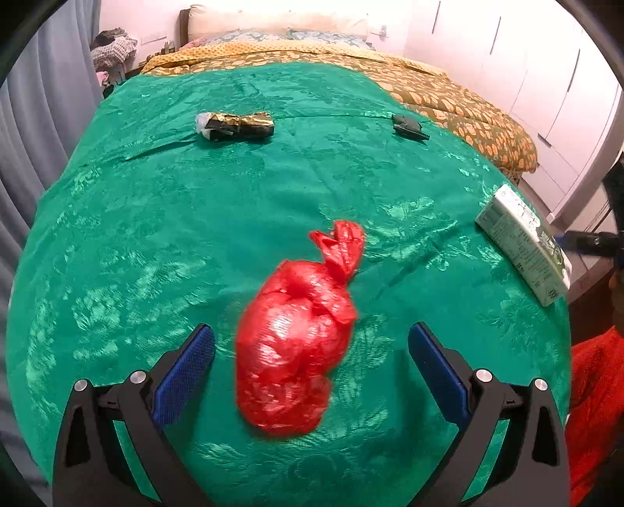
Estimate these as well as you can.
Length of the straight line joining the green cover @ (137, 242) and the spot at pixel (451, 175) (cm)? It comes to 32.7 centimetres.
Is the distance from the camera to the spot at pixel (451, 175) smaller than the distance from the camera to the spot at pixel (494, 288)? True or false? false
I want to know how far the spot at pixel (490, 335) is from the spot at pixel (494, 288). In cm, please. Just about 4.3 centimetres.
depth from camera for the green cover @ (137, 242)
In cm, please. 14.1 centimetres.
